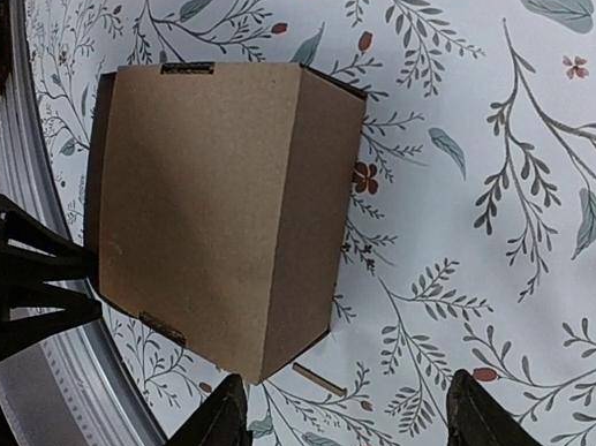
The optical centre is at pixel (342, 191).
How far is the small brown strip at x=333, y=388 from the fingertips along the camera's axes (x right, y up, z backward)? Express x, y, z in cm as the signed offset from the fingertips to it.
(-0.5, -4.7, -8.7)

